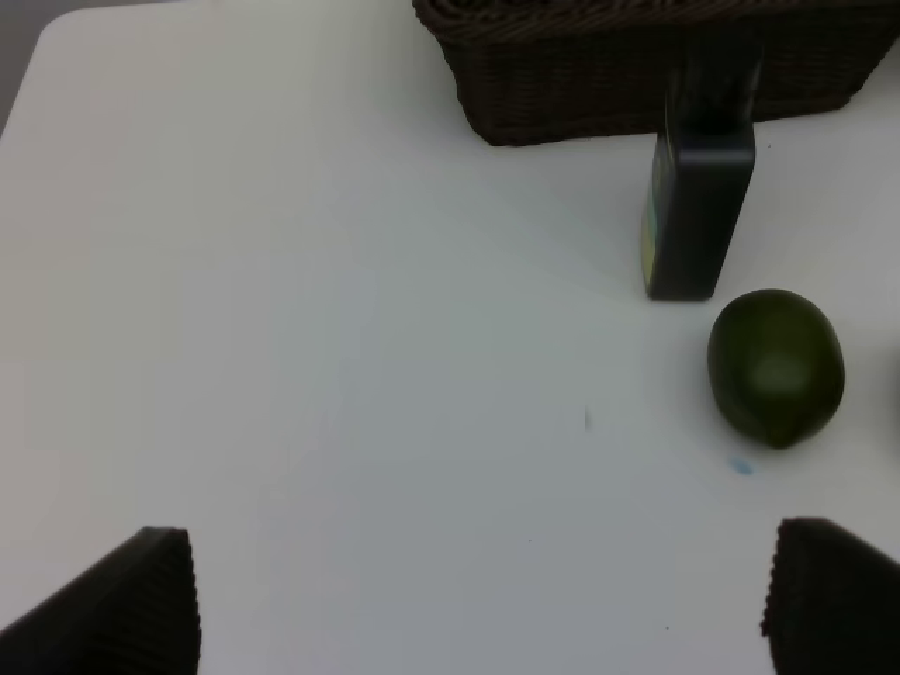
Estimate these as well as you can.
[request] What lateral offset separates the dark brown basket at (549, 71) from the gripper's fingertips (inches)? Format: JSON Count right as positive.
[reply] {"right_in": 1.9}
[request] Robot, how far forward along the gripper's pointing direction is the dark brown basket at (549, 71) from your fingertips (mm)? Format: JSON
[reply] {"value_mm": 380}
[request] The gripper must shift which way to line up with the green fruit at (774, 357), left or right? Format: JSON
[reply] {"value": "right"}
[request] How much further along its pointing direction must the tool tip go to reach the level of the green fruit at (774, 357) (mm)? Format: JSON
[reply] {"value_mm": 235}
